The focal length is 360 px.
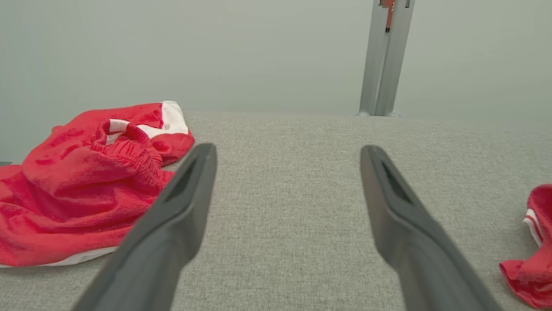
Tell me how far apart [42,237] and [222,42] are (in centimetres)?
56.8

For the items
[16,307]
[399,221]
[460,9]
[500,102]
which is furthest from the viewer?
[500,102]

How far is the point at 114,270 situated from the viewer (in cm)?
6.6

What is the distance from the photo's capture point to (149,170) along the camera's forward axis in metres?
0.27

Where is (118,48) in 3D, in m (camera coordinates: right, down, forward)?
(-0.333, -0.229, 0.745)

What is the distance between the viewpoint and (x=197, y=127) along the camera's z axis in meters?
0.45

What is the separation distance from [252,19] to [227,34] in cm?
5.9

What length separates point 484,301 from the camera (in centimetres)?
6.2

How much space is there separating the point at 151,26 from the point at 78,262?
0.59 m

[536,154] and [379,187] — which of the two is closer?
[379,187]

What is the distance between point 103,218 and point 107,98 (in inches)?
24.99

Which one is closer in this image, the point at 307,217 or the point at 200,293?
the point at 200,293

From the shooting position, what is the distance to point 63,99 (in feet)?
2.66

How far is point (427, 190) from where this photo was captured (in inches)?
12.99

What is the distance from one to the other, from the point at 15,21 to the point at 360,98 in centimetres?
75.0

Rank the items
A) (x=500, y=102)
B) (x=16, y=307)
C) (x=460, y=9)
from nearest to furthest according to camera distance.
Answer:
(x=16, y=307)
(x=460, y=9)
(x=500, y=102)

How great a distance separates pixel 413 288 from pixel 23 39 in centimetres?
91.7

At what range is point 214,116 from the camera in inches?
19.01

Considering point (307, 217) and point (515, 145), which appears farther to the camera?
point (515, 145)

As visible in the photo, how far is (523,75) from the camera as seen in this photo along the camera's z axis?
743mm

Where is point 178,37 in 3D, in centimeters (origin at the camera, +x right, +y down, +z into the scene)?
(-20.3, -24.6, 73.2)

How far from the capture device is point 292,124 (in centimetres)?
45.2

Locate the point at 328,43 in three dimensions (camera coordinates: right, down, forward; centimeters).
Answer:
(11.0, -23.2, 72.8)
